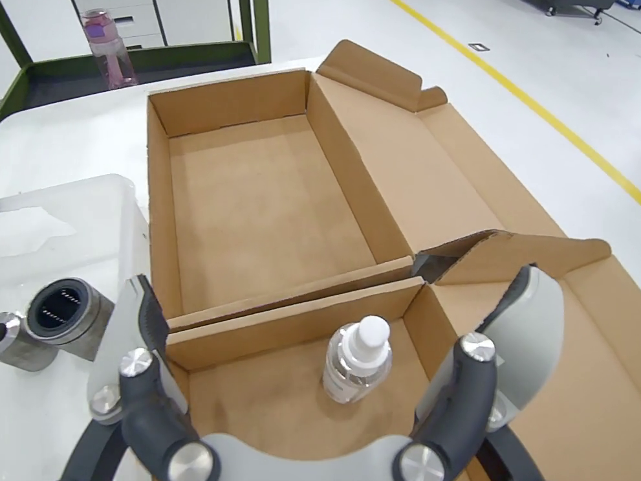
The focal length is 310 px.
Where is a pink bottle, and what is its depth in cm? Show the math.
Position in the image: (105, 47)
Opposite edges: (94, 55), (123, 42)
Size in pixels = √((123 − 94)² + (55 − 42)²) = 32 px
Real size ≈ 7.3 cm
Depth = focal length × real size ÷ size in pixels = 310 × 7.3 ÷ 32 = 70.7 cm
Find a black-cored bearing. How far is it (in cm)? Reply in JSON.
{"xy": [63, 311], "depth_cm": 25.1}
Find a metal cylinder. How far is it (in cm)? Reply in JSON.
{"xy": [5, 340], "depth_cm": 23.3}
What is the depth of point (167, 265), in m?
0.29
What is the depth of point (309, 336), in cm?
28.3
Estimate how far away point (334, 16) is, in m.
2.19
